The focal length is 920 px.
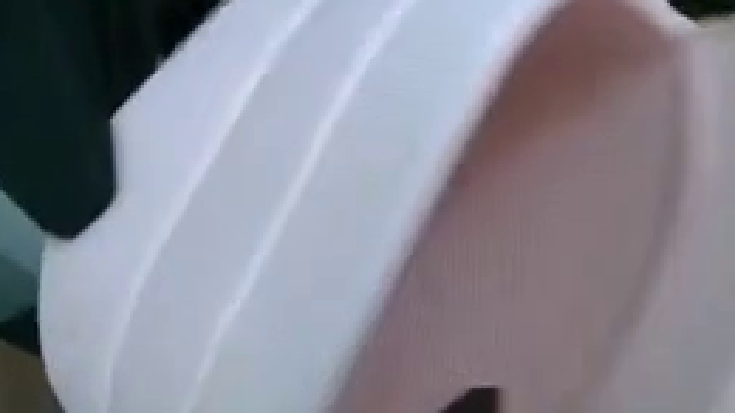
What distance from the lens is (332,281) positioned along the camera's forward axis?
0.335ft

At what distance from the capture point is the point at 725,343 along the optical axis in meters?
0.069

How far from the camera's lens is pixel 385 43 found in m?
0.106

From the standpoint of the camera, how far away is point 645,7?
0.102m

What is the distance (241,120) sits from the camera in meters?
0.124

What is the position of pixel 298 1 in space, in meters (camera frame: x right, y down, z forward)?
(-0.008, -0.026, 0.125)

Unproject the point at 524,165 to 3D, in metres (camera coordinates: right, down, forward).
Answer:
(0.020, -0.005, 0.117)

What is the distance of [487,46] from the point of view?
0.313 ft

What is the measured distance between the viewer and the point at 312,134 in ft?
0.366

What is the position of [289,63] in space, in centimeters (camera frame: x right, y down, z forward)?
(-0.9, -1.8, 11.9)

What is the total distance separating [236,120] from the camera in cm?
12.5

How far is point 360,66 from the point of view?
4.25 inches
